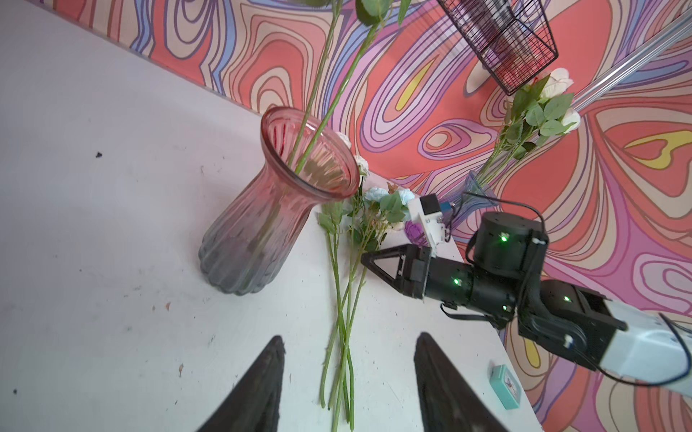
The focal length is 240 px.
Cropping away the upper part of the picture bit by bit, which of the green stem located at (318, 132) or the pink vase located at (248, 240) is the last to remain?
the pink vase
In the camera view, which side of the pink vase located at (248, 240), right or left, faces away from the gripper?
left
